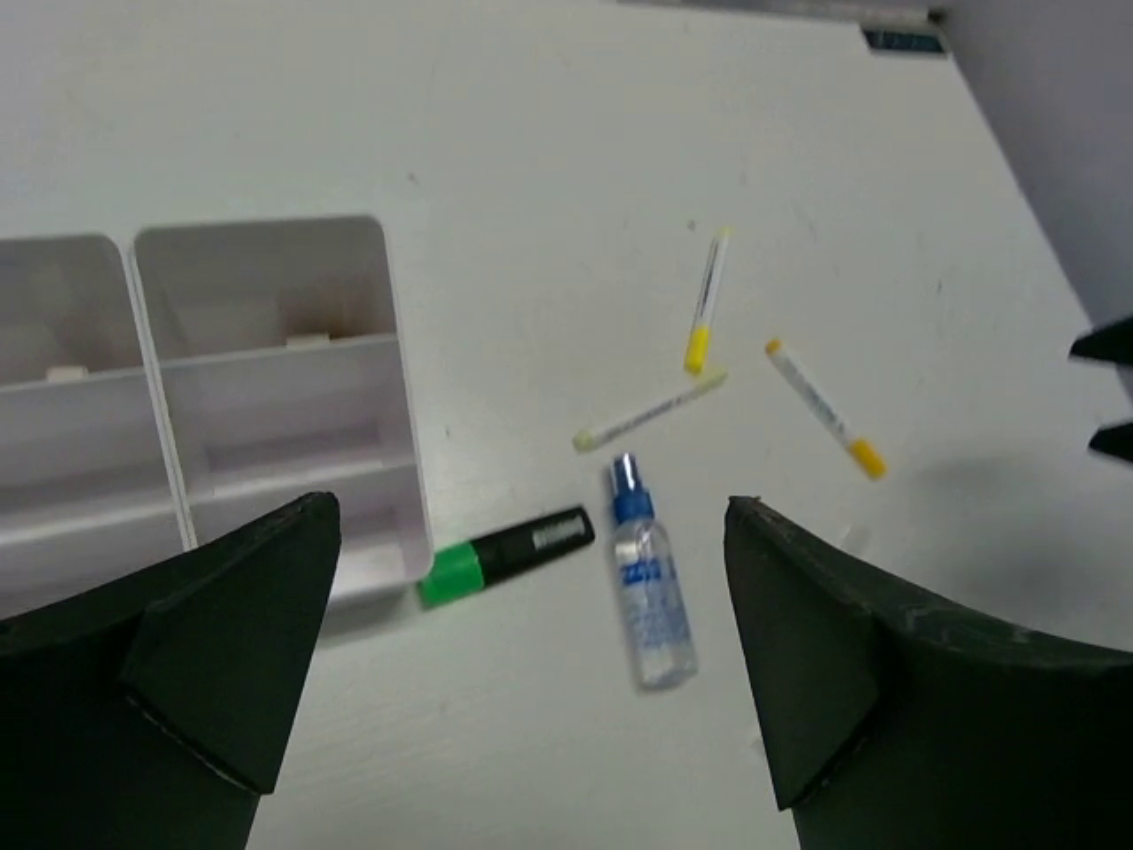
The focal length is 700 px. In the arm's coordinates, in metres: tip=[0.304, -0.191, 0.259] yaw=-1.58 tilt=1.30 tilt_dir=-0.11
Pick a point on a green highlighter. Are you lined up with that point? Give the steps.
Green highlighter: pixel (507, 553)
Where the gripper would land if lowered straight down: (389, 632)
Error right in the image ≈ 0.058 m
Error up in the image ≈ 0.043 m
Image right, in the arm's axes = (cos(yaw), sin(yaw)) = (cos(-1.58), sin(-1.58)) = (-0.009, -1.000)
Image up, in the arm's axes = (-sin(yaw), cos(yaw)) = (1.000, -0.009)
Move = error right * image right + error up * image up = 0.058 * (-0.009, -1.000) + 0.043 * (1.000, -0.009) = (0.042, -0.058) m
Target = tip + move = (0.304, -0.191) + (0.042, -0.058) = (0.346, -0.249) m
Distance to move = sqrt(0.042^2 + (-0.058)^2) = 0.072 m
Lined up (within 0.02 m)? 0.072 >= 0.02, so no
